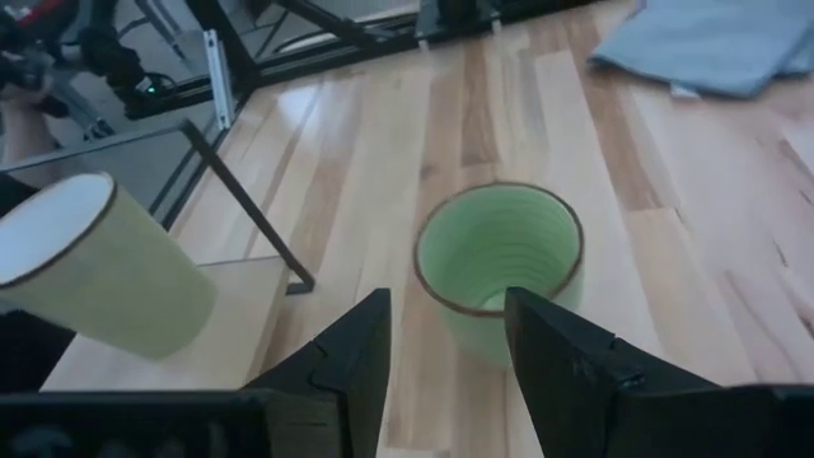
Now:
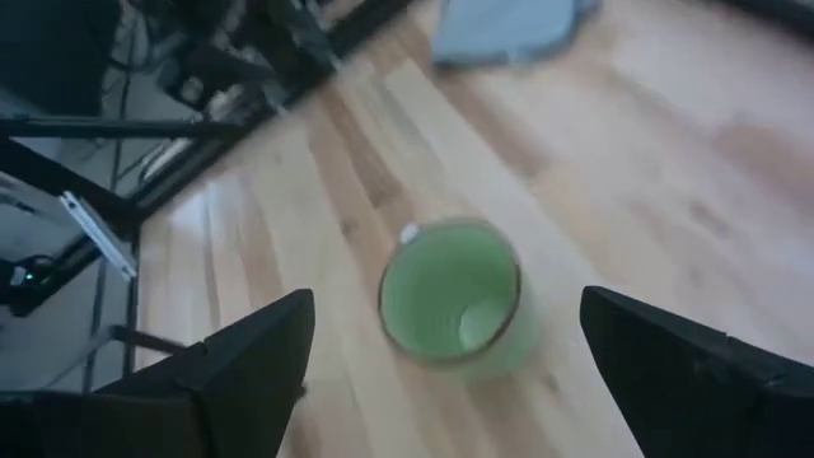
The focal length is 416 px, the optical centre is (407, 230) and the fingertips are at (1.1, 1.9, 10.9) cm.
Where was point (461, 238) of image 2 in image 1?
[535, 208]
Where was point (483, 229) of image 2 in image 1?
[564, 209]
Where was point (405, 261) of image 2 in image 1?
[468, 202]
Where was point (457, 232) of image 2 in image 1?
[535, 199]
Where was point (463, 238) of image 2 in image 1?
[538, 209]
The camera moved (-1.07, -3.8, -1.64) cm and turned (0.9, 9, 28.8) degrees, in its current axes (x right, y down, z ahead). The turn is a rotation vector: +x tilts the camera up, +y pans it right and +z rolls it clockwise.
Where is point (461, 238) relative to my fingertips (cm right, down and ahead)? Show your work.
In image 1: (535, 208)
Lens distortion: small
Corrected for the turn = (535, 208) rotated by (-0.9, -9, -28.8) degrees = (445, 174)
Shift in y = 174 - 238 = -64 px
Pixels from centre = 174 - 230 = -56 px
Depth = (focal length * move down - pixels from centre * move ahead) / shift = (416 * (-3.8) - (-56) * (-1.64)) / (-64) = (-1580.8 - 91.84) / (-64) = -1672.64 / (-64) = 26.1 cm
Right of the camera = (x - centre x) * depth / focal length = (461 - 407) * 26.1 / 416 = 3.4 cm
Down from the camera = (y - centre y) * depth / focal length = (238 - 230) * 26.1 / 416 = 0.5 cm
Offset = (right, down, depth) - fingertips = (3.4, 0.5, 26.1) - (1.1, 1.9, 10.9) = (2.3, -1.4, 15.2) cm
Would the fingertips close on that exact spot? no
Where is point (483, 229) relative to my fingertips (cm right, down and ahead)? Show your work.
In image 1: (564, 209)
Lens distortion: small
Corrected for the turn = (564, 209) rotated by (-0.9, -9, -28.8) degrees = (469, 162)
Shift in y = 162 - 229 = -67 px
Pixels from centre = 162 - 230 = -68 px
Depth = (focal length * move down - pixels from centre * move ahead) / shift = (416 * (-3.8) - (-68) * (-1.64)) / (-67) = (-1580.8 - 111.52) / (-67) = -1692.32 / (-67) = 25.3 cm
Right of the camera = (x - centre x) * depth / focal length = (483 - 407) * 25.3 / 416 = 4.6 cm
Down from the camera = (y - centre y) * depth / focal length = (229 - 230) * 25.3 / 416 = -0.1 cm
Offset = (right, down, depth) - fingertips = (4.6, -0.1, 25.3) - (1.1, 1.9, 10.9) = (3.5, -2.0, 14.4) cm
Would the fingertips close on that exact spot? no
